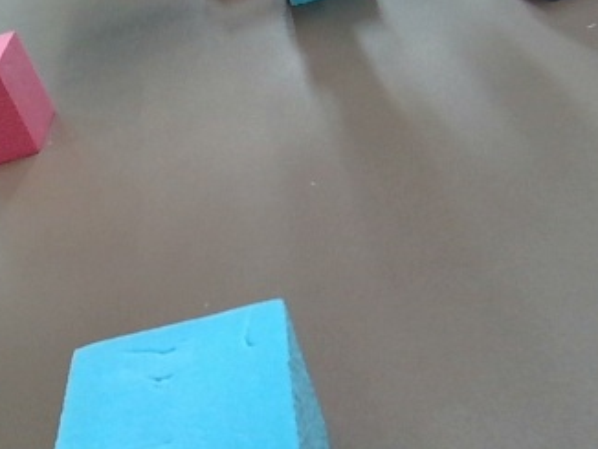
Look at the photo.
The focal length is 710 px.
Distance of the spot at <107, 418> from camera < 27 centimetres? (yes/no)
yes
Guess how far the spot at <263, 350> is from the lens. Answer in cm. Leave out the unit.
18.6
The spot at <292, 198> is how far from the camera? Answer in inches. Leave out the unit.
13.7
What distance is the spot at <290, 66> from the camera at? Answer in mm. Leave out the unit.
467
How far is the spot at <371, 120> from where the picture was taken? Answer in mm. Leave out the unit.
388
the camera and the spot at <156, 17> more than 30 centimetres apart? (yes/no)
yes
